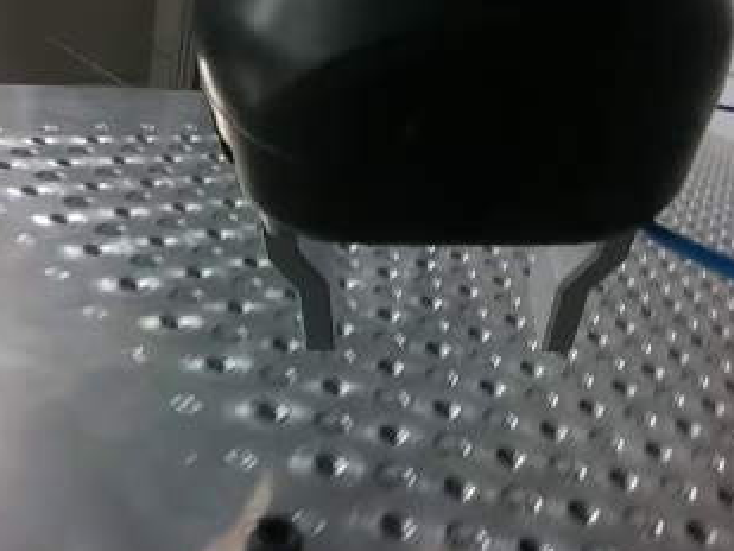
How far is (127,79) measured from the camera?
2.602 meters

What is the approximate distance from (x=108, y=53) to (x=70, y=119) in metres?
2.451

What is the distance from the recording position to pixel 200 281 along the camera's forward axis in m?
0.205

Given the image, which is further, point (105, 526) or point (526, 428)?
point (526, 428)

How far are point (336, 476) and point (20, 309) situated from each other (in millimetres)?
86

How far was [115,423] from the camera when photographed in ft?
0.481

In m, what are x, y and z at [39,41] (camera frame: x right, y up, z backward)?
(-1.042, 0.744, -2.362)

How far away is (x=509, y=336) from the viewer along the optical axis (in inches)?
8.68

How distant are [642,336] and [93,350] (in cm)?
17.4

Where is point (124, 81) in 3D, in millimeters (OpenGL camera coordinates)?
(-852, 680, -2600)

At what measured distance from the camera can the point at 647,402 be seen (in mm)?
205

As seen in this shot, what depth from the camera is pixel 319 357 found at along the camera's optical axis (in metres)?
0.185

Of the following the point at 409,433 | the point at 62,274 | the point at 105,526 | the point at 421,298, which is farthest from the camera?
the point at 421,298

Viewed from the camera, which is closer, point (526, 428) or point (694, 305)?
point (526, 428)

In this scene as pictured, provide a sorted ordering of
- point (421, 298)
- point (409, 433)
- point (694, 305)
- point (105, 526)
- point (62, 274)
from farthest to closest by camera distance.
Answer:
1. point (694, 305)
2. point (421, 298)
3. point (62, 274)
4. point (409, 433)
5. point (105, 526)

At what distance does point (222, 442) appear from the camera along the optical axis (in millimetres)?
149

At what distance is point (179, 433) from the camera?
0.148 m

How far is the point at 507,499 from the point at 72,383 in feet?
0.315

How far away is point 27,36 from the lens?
2.331 meters

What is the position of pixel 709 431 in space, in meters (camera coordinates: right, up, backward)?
(0.096, -0.043, -0.199)

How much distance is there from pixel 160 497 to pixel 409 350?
8.6 cm

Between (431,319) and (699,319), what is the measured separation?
0.116 metres

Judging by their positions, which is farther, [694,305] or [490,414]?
[694,305]
